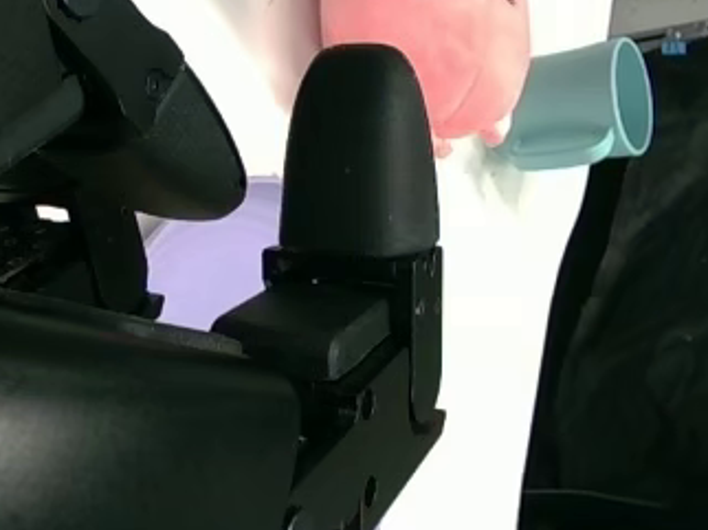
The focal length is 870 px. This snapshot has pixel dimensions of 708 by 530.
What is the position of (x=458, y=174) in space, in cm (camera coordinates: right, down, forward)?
(7.0, -6.2, 59.0)

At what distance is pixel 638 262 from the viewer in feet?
3.798

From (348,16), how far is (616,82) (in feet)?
0.839

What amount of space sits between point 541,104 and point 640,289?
23.58 inches

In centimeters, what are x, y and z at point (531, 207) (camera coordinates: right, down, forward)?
(13.8, -4.5, 68.3)

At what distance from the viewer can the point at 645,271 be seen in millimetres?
1151

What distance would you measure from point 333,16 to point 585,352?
2.672ft

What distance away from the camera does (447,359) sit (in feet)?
1.826

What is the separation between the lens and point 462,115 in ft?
1.506

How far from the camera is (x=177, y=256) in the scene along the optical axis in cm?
36.5

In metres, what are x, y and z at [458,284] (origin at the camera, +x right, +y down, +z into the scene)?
(0.068, 0.012, 0.577)

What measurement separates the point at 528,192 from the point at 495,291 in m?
0.104

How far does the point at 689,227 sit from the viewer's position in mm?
1137

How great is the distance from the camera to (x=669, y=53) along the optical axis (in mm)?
1245

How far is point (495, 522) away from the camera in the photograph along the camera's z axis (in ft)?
1.942

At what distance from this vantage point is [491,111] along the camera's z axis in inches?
18.15
